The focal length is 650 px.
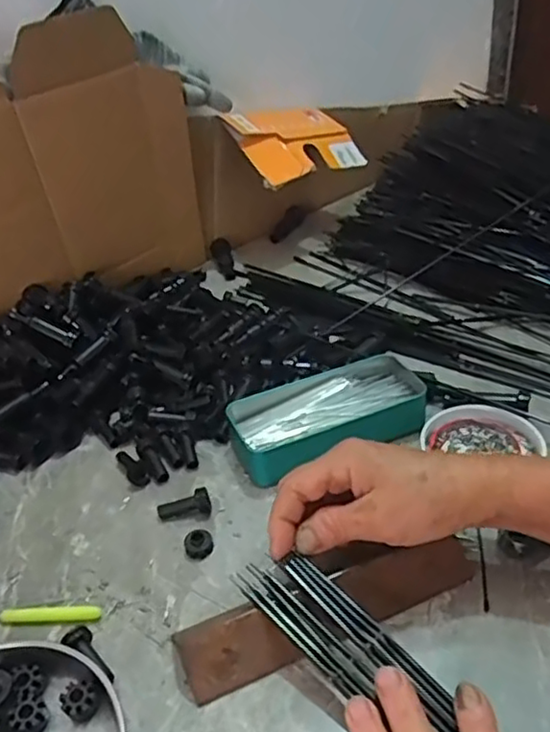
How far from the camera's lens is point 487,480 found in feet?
1.19

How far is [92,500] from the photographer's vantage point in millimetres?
498

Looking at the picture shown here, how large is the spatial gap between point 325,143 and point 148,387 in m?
0.40

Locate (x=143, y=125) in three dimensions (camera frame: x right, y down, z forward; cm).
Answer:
(-13.3, -24.3, 67.6)

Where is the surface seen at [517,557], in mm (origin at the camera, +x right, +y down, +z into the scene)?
(158, 125, 417)

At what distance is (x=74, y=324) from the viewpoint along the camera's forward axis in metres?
0.62

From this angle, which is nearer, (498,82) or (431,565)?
(431,565)

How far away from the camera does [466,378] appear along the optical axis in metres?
0.58

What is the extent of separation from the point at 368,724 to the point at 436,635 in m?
0.08

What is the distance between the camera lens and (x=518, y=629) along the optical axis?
0.38 m

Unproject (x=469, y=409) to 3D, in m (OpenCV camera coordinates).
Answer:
(0.157, 0.035, 0.521)

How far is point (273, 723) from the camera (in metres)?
0.34

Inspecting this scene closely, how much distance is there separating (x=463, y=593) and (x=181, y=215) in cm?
53.9

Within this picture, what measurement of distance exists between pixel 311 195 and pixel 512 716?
0.68 m

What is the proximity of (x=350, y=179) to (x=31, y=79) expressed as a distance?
1.337ft

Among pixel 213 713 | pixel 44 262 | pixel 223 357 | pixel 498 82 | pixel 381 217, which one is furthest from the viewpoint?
pixel 498 82

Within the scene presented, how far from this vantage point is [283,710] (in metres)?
0.35

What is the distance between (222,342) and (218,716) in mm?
362

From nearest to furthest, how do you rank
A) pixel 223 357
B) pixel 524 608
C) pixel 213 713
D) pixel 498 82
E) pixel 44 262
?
pixel 213 713 → pixel 524 608 → pixel 223 357 → pixel 44 262 → pixel 498 82

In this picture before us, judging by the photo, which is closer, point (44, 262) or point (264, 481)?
point (264, 481)

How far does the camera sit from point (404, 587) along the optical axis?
39.8 cm

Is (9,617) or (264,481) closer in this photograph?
(9,617)

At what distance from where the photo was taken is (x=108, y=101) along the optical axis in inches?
25.06
